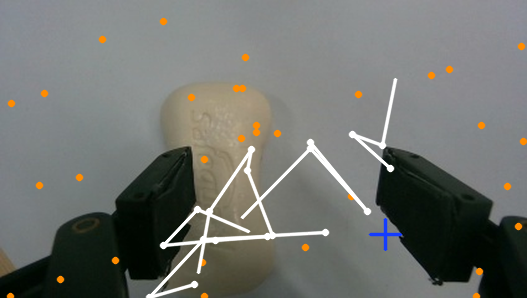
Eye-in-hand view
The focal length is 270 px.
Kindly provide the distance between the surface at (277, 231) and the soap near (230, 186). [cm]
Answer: 4 centimetres
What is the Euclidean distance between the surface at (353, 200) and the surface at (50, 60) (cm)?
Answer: 18 centimetres
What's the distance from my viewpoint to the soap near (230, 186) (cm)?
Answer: 12 centimetres
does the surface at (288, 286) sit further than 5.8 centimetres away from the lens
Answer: Yes
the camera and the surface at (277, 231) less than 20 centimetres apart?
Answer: Yes
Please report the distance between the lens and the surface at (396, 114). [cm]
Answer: 15 centimetres
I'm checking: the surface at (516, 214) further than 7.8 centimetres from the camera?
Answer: Yes
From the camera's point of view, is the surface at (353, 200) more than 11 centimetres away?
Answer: Yes
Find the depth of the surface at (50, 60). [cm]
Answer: 15 centimetres
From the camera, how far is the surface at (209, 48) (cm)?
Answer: 15 centimetres
